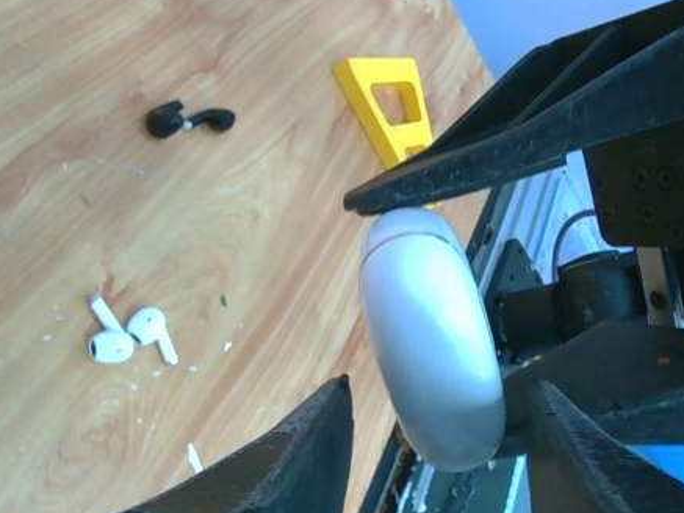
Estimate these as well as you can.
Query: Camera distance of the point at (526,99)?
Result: 16.9 cm.
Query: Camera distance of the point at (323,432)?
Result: 10.7 cm.
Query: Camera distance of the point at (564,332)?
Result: 56.1 cm.
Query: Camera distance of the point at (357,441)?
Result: 43.8 cm.
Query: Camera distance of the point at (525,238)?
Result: 70.3 cm.
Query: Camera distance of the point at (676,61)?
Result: 12.3 cm.
